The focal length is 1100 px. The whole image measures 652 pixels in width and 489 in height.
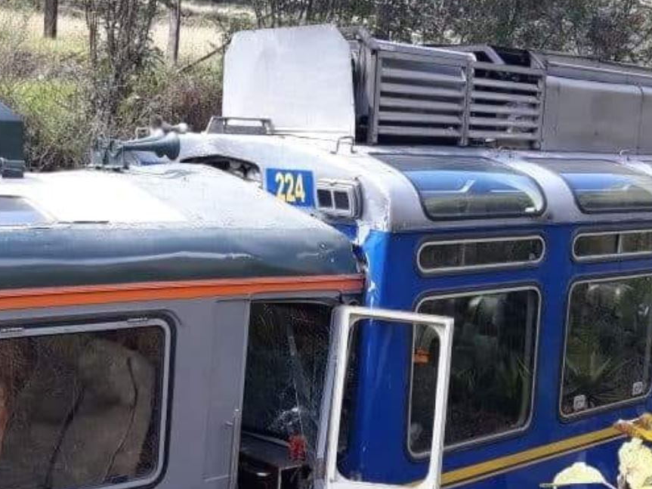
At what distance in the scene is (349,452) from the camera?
5.20 meters

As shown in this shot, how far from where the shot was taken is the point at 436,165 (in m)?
5.82

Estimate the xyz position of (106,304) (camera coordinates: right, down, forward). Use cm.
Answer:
(-86, 24, 425)

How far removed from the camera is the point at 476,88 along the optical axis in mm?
6587

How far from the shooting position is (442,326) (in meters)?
5.10

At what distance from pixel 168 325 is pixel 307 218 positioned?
105 centimetres

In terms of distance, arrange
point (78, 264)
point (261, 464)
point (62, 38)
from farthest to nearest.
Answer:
point (62, 38), point (261, 464), point (78, 264)

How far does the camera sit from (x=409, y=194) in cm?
533

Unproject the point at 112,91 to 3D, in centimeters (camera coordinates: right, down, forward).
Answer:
(-246, -176, 1261)

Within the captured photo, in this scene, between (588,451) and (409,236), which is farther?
(588,451)

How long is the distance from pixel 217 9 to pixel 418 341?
14.6 metres

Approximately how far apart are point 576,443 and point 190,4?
14.7 m

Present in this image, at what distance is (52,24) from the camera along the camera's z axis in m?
15.2

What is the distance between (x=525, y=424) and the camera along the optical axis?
20.1ft

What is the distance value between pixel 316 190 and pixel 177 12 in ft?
34.0

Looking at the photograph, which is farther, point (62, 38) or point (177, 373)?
point (62, 38)

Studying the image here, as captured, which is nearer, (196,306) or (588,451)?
(196,306)

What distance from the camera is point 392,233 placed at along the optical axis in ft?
17.2

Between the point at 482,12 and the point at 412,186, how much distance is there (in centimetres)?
1405

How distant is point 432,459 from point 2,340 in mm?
2132

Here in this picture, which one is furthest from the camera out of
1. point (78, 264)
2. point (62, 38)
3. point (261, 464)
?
point (62, 38)

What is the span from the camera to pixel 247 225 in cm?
490

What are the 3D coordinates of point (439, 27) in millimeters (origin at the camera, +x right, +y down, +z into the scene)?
(1864, -3582, 18462)
